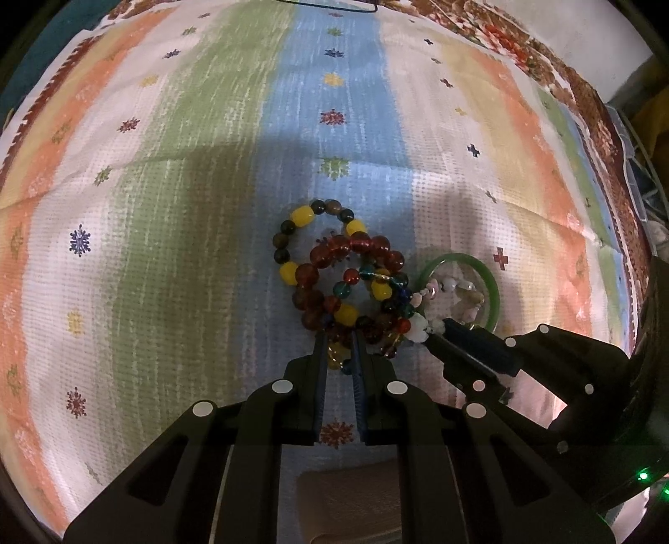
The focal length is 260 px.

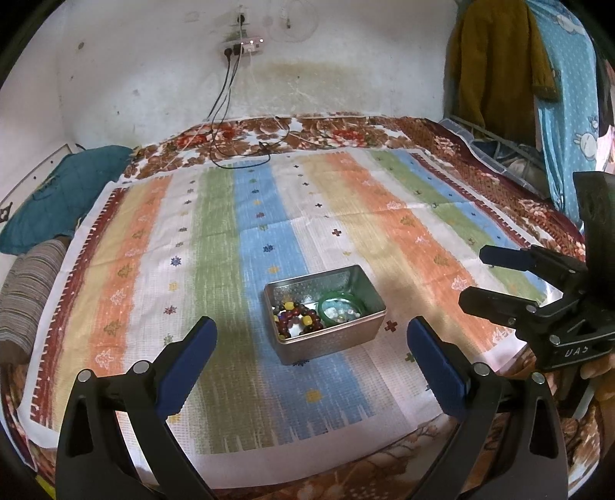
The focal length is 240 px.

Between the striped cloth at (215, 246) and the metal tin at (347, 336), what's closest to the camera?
metal tin
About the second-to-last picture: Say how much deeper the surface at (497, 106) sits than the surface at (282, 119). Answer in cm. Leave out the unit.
8
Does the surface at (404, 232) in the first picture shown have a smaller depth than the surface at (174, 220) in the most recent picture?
yes
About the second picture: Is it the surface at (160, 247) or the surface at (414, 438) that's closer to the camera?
surface at (414, 438)
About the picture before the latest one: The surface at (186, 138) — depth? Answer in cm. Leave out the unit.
15
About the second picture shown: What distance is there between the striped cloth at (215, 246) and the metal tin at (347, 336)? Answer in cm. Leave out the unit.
31
